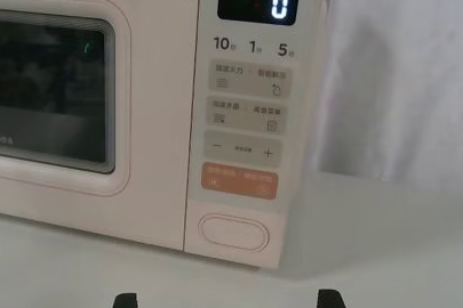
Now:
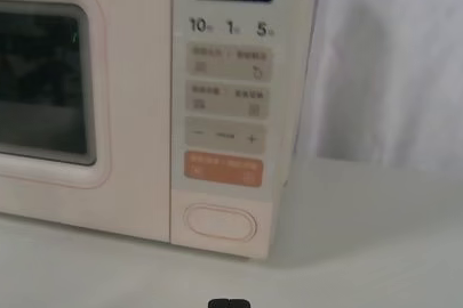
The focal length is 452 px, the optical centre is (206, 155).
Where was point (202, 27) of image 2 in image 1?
[226, 46]
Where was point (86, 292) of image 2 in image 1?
[102, 297]
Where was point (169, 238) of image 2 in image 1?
[183, 247]
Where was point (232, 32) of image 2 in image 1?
[254, 51]
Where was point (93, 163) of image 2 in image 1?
[111, 172]
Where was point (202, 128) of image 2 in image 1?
[221, 141]
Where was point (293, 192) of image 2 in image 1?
[298, 205]
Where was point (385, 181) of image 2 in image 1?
[387, 197]
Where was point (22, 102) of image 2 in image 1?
[45, 110]
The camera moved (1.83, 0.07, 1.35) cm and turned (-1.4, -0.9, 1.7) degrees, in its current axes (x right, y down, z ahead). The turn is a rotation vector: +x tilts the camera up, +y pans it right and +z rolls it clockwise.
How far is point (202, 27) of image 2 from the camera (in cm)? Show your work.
Match in image 1: (226, 46)
Lens distortion: small
Without the rotation = (226, 46) rotated by (1.4, 0.9, -1.7) degrees = (230, 33)
Disparity in x = 230 - 202 = 28 px
Pixels from centre = 230 - 206 = 24 px
Depth = (focal length × move right - pixels from centre × move ahead) / disparity = (452 × 1.83 - 24 × 1.35) / 28 = (827.16 - 32.4) / 28 = 794.76 / 28 = 28.4 cm
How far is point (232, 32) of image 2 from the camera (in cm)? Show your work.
Match in image 1: (254, 51)
Lens distortion: small
Without the rotation = (254, 51) rotated by (1.4, 0.9, -1.7) degrees = (258, 38)
Disparity in x = 258 - 232 = 26 px
Pixels from centre = 258 - 206 = 52 px
Depth = (focal length × move right - pixels from centre × move ahead) / disparity = (452 × 1.83 - 52 × 1.35) / 26 = (827.16 - 70.2) / 26 = 756.96 / 26 = 29.1 cm
